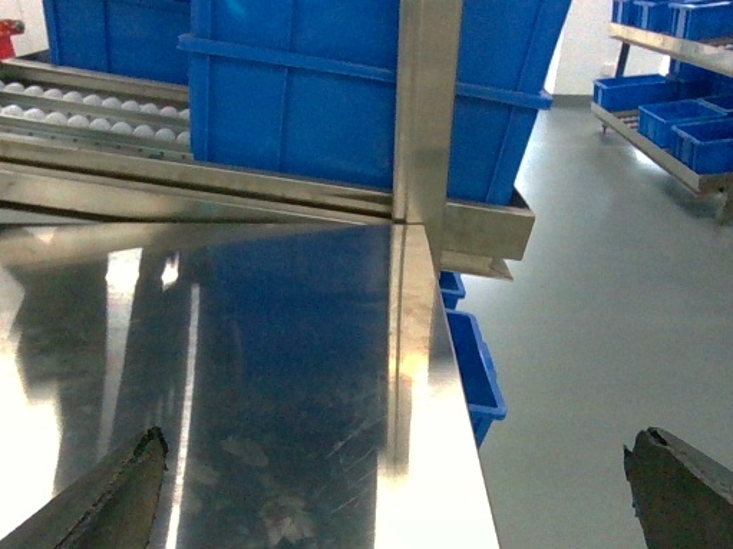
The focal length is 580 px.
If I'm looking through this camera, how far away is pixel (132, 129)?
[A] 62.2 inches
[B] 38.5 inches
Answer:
[B] 38.5 inches
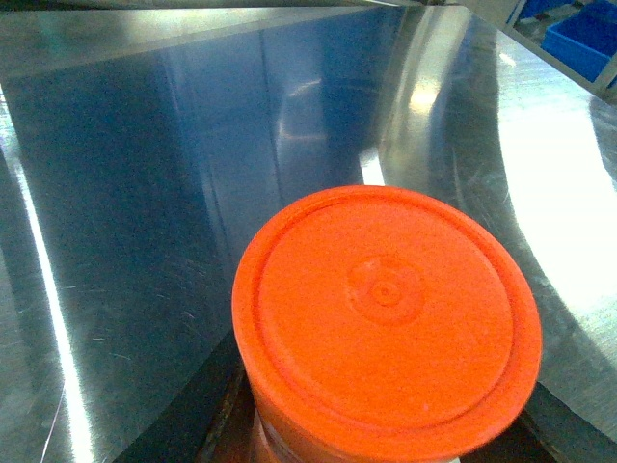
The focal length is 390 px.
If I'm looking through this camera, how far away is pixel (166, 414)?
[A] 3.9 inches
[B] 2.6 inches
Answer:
[B] 2.6 inches
